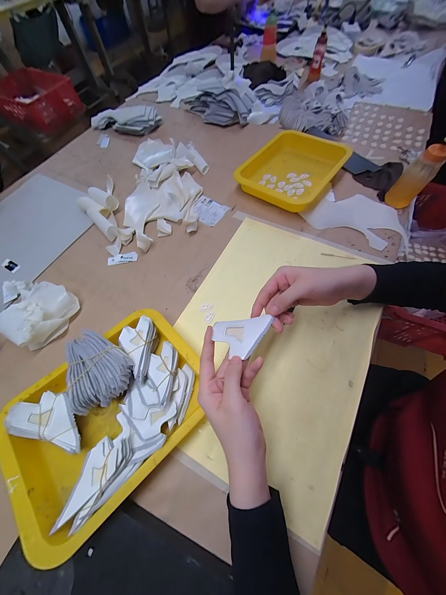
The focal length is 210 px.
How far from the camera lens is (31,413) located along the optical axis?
0.260 metres

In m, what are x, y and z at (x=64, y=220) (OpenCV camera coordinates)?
(-0.395, -0.190, 0.513)

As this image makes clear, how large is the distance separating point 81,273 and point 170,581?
483mm

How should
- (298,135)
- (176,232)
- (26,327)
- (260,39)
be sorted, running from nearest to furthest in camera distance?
(26,327) → (176,232) → (298,135) → (260,39)

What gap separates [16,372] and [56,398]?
0.142 metres

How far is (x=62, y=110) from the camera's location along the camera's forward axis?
56.09 inches

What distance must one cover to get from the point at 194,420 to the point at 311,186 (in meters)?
0.546

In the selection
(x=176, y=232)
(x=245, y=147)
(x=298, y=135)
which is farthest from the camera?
(x=245, y=147)

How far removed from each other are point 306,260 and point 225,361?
0.912ft

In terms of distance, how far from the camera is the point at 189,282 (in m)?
0.413

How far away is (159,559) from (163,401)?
0.525 feet

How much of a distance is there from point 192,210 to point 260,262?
21.0 cm

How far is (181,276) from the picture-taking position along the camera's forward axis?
41.9cm

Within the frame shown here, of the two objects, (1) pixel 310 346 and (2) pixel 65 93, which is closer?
(1) pixel 310 346

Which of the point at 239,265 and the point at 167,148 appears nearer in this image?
the point at 239,265

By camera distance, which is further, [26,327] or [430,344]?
[430,344]

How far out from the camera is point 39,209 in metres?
0.536

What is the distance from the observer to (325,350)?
1.119ft

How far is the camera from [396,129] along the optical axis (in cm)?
64.2

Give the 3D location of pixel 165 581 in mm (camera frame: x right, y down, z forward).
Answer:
(-63, 311, 226)

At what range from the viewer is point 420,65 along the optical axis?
796 millimetres

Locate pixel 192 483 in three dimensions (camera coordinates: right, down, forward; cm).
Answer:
(-4.2, 25.2, 28.0)

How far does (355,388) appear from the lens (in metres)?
0.312
